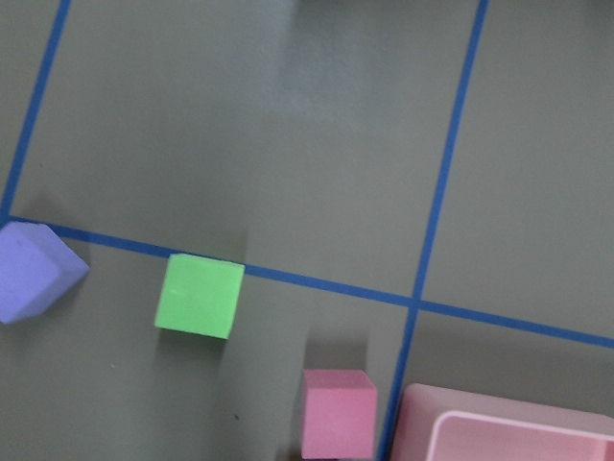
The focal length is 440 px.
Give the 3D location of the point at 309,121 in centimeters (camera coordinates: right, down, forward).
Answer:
(0.2, -10.6, 43.8)

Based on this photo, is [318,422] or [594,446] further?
[594,446]

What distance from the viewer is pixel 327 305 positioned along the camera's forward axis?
1.429 feet

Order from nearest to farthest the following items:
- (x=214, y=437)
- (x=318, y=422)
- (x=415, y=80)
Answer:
(x=318, y=422) < (x=214, y=437) < (x=415, y=80)

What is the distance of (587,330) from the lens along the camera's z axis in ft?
1.509

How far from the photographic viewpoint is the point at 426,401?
38.3 cm

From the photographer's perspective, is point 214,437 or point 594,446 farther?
point 594,446

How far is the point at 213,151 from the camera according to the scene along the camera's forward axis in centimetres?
42.9

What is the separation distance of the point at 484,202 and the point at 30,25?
0.474 m

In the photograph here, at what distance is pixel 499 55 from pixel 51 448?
0.582 meters

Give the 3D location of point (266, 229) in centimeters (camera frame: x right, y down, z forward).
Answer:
(-4.0, 0.0, 43.2)

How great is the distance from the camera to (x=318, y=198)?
0.437 metres

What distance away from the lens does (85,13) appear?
1.383ft

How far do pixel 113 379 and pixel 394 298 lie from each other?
279 mm

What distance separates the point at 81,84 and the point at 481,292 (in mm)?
442

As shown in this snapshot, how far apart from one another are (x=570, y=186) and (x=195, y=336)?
1.350ft

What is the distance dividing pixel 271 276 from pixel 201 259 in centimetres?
8.4

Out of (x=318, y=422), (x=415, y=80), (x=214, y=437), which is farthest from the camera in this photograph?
(x=415, y=80)

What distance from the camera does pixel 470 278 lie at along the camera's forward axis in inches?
17.71

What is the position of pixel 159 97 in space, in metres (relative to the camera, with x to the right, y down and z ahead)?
(-0.142, -0.126, 0.425)

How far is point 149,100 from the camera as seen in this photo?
1.392 ft

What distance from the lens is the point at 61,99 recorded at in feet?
1.368
